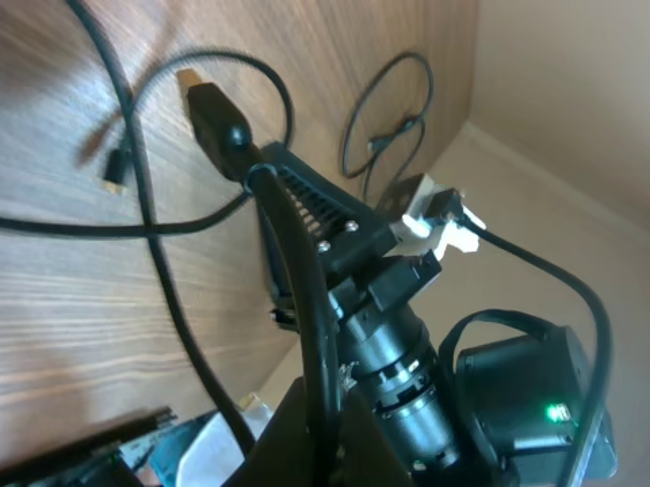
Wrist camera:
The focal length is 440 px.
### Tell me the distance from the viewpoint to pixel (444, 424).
~24.0 cm

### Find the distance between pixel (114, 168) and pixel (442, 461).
~27.1 cm

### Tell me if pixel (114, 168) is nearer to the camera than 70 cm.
Yes

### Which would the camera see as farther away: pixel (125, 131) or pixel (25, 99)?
Pixel (125, 131)

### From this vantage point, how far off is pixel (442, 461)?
~24.3 cm

